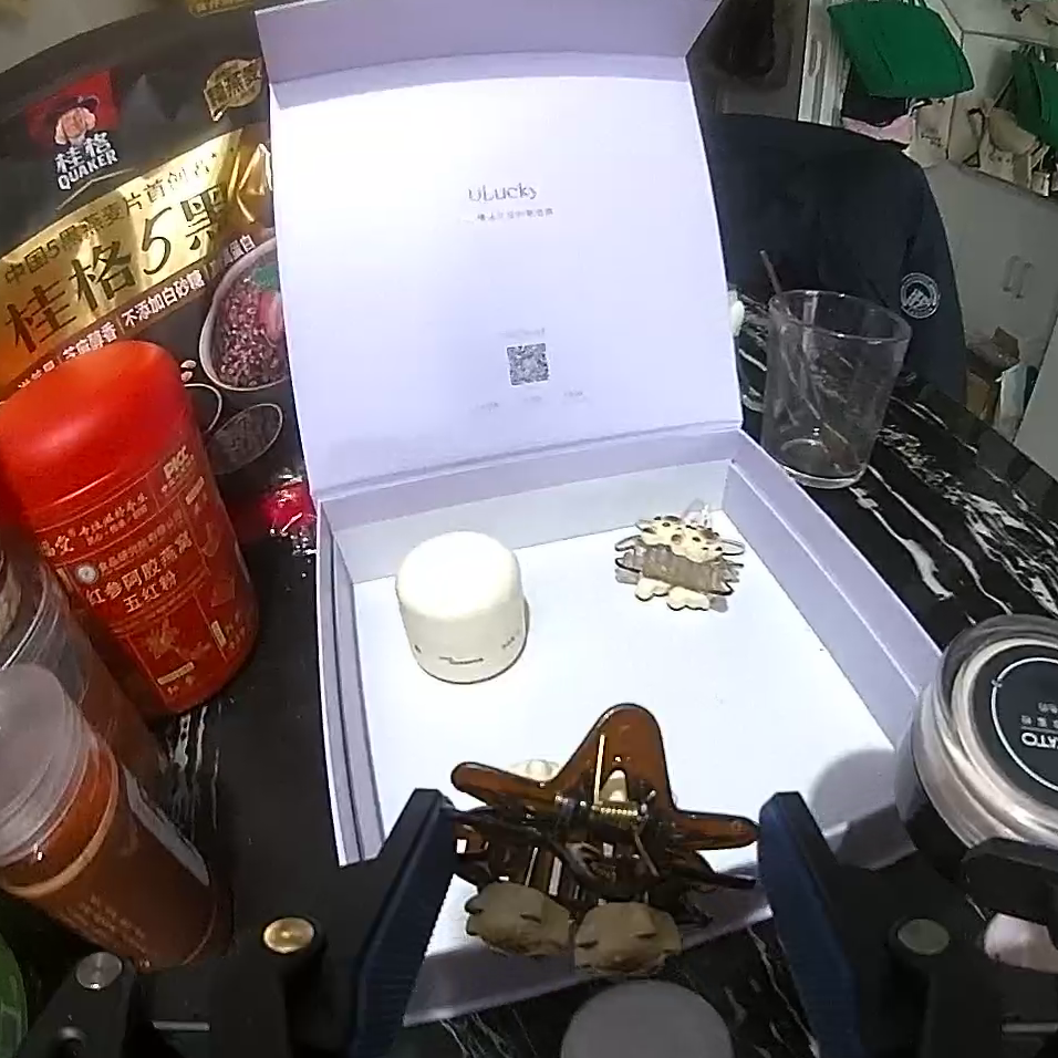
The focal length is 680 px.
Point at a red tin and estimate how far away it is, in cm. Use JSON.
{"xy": [116, 521], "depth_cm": 20.2}
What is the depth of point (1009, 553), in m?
0.38
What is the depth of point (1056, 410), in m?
1.60
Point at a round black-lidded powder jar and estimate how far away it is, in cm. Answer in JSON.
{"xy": [1035, 754], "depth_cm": 12.0}
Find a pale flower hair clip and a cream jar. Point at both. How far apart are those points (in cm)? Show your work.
Pale flower hair clip: at (683, 566), depth: about 31.3 cm
Cream jar: at (462, 604), depth: about 26.5 cm
Difference across the image: about 9.5 cm
Depth difference = 31.3 - 26.5 = 4.8 cm
Total distance = sqrt(difference across the image^2 + depth difference^2) = sqrt(9.5^2 + 4.8^2) = 10.6 cm
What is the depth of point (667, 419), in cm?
33.9
